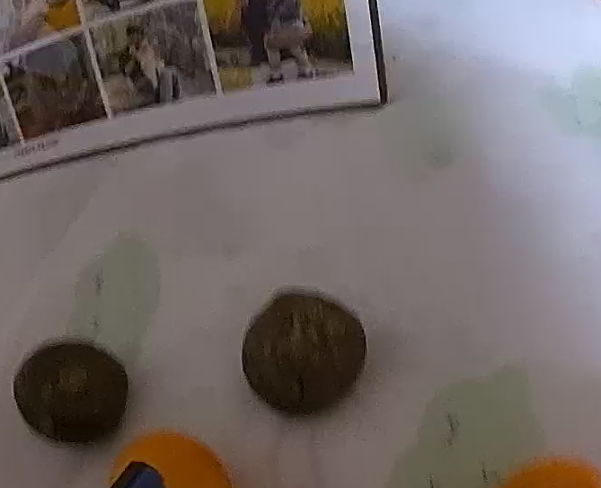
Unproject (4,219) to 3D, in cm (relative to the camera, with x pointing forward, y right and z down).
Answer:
(29.1, -17.3, -1.9)

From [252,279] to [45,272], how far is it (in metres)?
0.112

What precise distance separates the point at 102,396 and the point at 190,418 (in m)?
0.032

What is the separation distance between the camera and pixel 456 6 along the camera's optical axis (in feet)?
0.976

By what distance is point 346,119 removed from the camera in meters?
0.268

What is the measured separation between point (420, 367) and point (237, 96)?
17.1 centimetres

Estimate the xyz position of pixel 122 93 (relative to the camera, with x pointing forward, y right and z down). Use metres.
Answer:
(0.283, -0.098, -0.083)

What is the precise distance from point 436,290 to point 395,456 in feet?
0.206

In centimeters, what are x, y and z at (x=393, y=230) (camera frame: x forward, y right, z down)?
(21.5, 3.6, -0.5)

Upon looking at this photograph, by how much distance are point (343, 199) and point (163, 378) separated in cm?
10.3

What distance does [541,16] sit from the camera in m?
0.276

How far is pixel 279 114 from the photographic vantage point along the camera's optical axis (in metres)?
0.279

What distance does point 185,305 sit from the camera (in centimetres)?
21.5

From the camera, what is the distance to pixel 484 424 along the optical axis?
0.513 ft

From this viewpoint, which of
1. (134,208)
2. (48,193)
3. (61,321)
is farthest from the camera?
(48,193)

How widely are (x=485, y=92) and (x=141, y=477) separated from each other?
236 mm

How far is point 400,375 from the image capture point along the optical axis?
17.5 cm

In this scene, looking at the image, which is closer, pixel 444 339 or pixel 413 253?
pixel 444 339

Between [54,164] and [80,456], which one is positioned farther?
[54,164]

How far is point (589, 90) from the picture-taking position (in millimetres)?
246

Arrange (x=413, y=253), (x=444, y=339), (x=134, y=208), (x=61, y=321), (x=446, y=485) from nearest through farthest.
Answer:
(x=446, y=485) → (x=444, y=339) → (x=413, y=253) → (x=61, y=321) → (x=134, y=208)

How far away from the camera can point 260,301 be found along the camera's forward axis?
20.7 cm

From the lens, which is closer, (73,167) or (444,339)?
(444,339)
